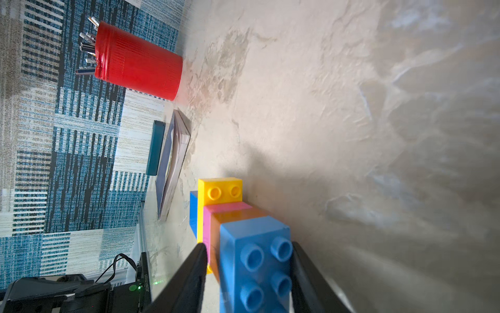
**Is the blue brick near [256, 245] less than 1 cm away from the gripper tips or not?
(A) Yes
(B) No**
B

